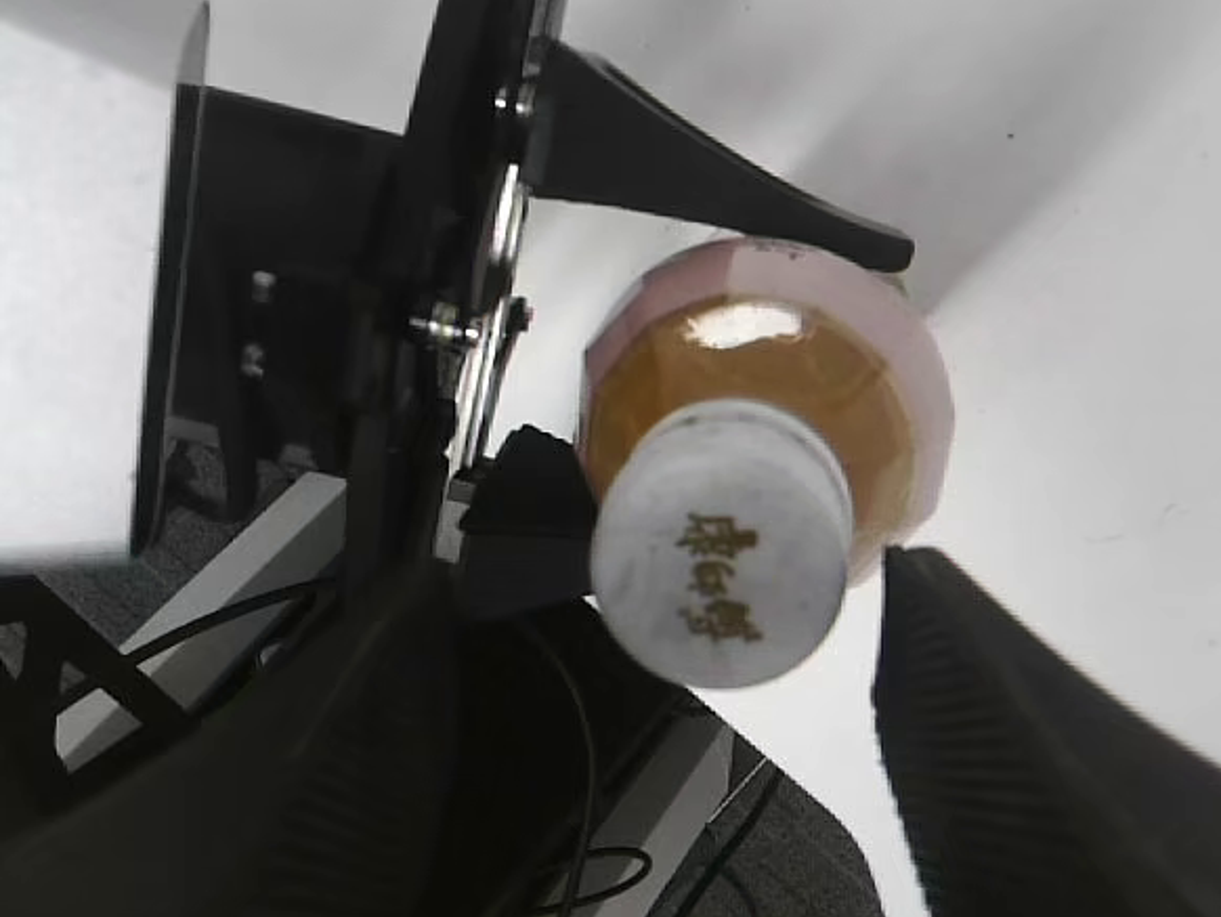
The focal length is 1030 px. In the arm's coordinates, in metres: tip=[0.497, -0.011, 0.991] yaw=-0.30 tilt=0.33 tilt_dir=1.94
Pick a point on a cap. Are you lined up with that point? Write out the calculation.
Cap: pixel (724, 546)
Where the gripper would land: (666, 630)
Offset right in the picture ≈ 0.009 m
Offset up in the picture ≈ 0.014 m
Picture right, in the arm's axes = (cos(yaw), sin(yaw)) = (cos(-0.30), sin(-0.30)) = (0.955, -0.296)
Picture up, in the arm's axes = (-sin(yaw), cos(yaw)) = (0.296, 0.955)
Move = offset right · picture right + offset up · picture up = 0.009 · (0.955, -0.296) + 0.014 · (0.296, 0.955) = (0.013, 0.011) m
Target = tip + move = (0.497, -0.011) + (0.013, 0.011) = (0.510, 0.000) m
Distance to move = √(0.013² + 0.011²) = 0.017 m
Lined up (within 0.02 m)? 0.017 < 0.02, so yes
